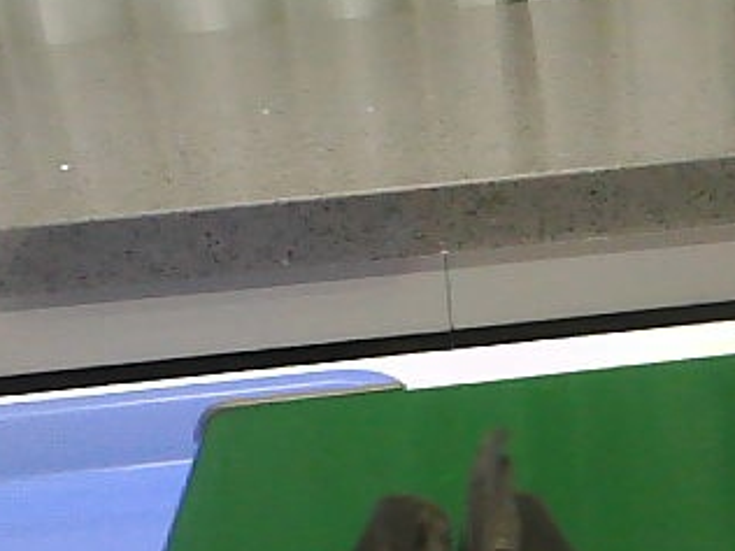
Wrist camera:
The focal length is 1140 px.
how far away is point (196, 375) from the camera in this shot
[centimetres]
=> 65.4
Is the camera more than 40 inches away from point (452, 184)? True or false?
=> False.
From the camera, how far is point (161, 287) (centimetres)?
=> 62.7
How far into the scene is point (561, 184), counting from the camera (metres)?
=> 0.595
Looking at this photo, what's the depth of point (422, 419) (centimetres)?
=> 41.9
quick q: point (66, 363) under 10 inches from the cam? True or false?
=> False.
